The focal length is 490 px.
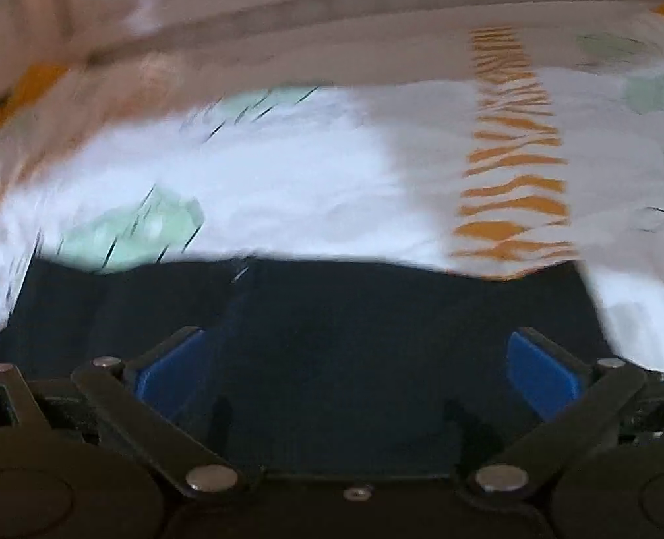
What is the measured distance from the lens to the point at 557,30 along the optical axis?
2.617ft

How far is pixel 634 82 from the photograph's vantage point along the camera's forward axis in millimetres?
564

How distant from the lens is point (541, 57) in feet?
2.359

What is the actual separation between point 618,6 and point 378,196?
787mm

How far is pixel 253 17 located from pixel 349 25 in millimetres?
260

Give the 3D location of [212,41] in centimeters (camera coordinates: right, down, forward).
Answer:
(-31.8, -58.5, 115.2)

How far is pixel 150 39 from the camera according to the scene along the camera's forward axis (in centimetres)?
117.5

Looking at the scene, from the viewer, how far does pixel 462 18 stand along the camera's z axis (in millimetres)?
899

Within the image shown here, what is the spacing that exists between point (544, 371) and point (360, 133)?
51.9cm

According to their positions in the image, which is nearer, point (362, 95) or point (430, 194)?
point (430, 194)

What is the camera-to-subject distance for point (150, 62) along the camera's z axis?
1.139 metres

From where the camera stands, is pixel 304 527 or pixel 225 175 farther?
pixel 225 175

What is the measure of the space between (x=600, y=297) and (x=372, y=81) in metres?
0.603

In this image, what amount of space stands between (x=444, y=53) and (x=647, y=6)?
18.71 inches

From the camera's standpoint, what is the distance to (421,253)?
1.218ft

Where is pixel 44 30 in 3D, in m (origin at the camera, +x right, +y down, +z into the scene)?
(-0.897, -0.699, 1.183)

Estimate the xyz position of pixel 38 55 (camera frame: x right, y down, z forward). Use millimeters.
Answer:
(-901, -618, 1187)

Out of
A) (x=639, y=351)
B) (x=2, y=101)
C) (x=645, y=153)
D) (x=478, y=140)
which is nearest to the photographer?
(x=639, y=351)

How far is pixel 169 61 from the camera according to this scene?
3.710 ft

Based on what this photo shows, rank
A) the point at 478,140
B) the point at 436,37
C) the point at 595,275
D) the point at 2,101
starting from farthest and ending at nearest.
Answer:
the point at 2,101 > the point at 436,37 > the point at 478,140 > the point at 595,275

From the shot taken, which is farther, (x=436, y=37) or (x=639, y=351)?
(x=436, y=37)

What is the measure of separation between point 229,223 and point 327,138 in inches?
7.37

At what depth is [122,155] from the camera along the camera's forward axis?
756 mm
